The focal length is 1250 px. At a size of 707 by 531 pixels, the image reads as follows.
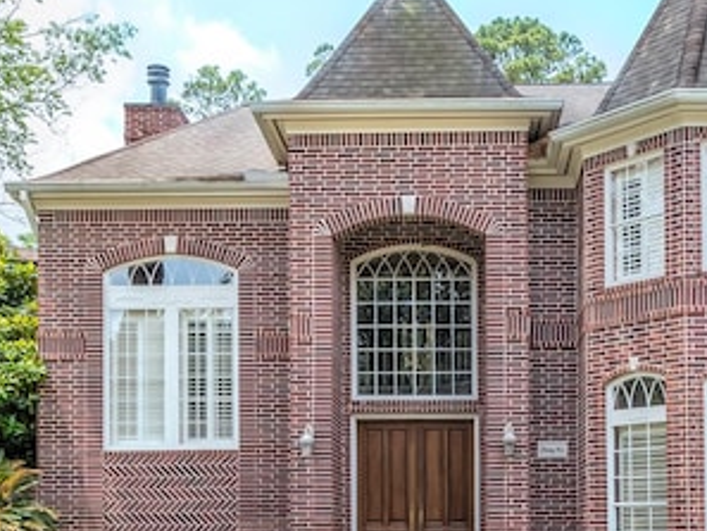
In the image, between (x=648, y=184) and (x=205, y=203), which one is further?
(x=205, y=203)

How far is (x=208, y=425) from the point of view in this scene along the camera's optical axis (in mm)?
15040

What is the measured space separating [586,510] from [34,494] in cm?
649

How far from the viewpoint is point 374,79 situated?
13.7 m

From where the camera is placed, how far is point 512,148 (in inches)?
525

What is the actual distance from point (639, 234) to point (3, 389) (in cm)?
763

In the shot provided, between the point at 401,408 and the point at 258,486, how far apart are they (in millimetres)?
1941

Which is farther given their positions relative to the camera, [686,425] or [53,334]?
[53,334]

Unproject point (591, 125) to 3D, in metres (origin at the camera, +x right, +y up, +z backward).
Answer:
(2.50, 1.48, -12.99)

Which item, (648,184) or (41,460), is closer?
(648,184)

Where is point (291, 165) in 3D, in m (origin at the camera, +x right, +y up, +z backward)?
(-0.67, 1.09, -13.65)

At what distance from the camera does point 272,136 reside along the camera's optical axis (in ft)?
46.3

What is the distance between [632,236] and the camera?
1311 centimetres

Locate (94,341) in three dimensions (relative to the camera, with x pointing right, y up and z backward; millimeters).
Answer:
(-3090, -909, -15227)

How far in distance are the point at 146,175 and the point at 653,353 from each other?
664 cm

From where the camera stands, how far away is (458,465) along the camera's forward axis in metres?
14.5

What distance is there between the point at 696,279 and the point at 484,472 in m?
3.19

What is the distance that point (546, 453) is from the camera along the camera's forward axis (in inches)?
554

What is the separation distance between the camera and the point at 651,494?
12620mm

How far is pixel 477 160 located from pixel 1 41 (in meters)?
15.4

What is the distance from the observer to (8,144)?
1058 inches
